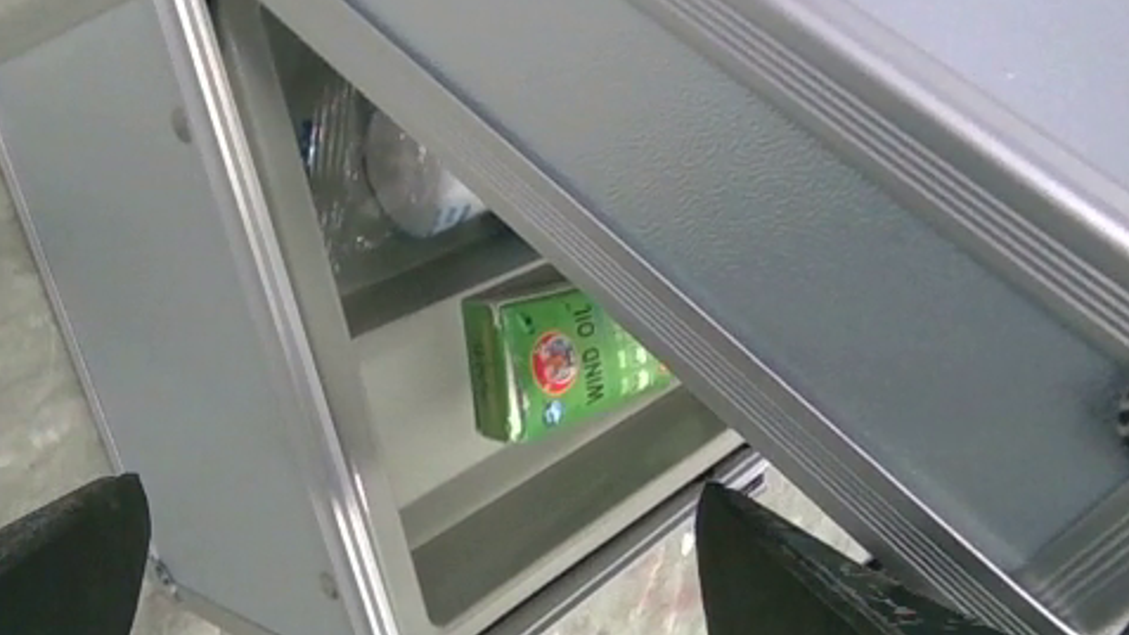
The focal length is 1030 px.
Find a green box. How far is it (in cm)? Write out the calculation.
Location: (555, 361)
Edges: (529, 276), (580, 419)
Size in the image = √((580 − 529)² + (419 − 276)²) = 152 px
Real size ≈ 3.8 cm
Distance = focal length × real size ÷ size in the image = 1030 × 3.8 ÷ 152 = 25.8 cm
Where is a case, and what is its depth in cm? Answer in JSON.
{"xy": [973, 136], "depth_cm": 9.9}
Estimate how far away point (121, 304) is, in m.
0.232
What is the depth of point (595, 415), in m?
0.281
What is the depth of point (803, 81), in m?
0.108
